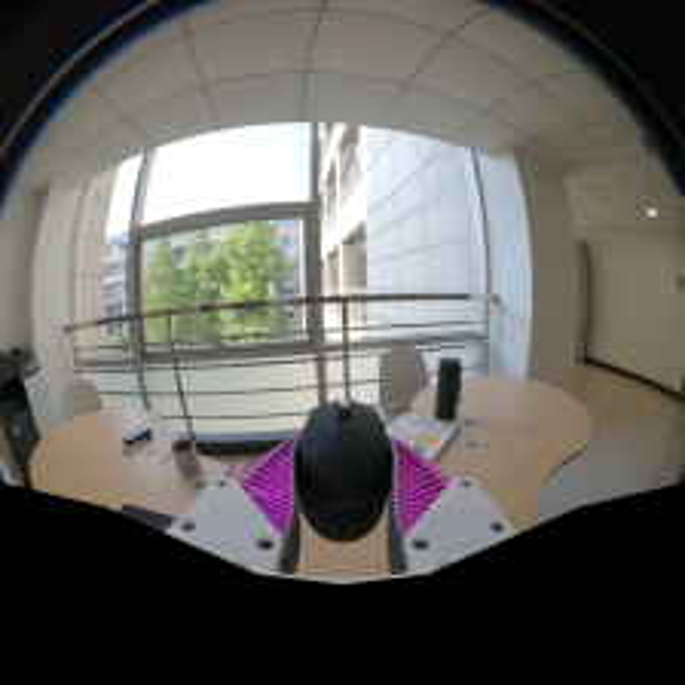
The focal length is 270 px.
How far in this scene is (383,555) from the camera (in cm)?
36.3

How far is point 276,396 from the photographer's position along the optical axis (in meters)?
1.948

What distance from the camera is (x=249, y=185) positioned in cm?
166.7

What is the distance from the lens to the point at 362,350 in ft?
6.667

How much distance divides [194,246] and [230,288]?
46.8 centimetres

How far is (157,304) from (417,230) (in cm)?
299.7

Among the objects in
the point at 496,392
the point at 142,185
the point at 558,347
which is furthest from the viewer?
the point at 558,347

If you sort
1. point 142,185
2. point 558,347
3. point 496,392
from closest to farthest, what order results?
1. point 496,392
2. point 142,185
3. point 558,347

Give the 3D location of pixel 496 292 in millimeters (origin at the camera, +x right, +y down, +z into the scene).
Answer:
(1376, -443, 2082)

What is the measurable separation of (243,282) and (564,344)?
2.728m

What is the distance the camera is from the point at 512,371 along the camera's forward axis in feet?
6.418

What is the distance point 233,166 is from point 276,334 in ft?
4.542

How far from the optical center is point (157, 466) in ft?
1.877

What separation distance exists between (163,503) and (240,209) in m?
1.876

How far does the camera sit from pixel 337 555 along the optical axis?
1.213ft

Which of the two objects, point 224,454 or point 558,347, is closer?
point 224,454

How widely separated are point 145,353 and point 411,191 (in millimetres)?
3548

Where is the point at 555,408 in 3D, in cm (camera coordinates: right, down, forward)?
(86.9, 27.3, 80.5)

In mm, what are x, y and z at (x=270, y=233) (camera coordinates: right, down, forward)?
(-527, -785, 1795)

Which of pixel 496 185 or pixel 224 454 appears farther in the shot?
pixel 496 185

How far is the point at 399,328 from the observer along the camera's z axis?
205.4 centimetres

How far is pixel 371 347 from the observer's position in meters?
2.050
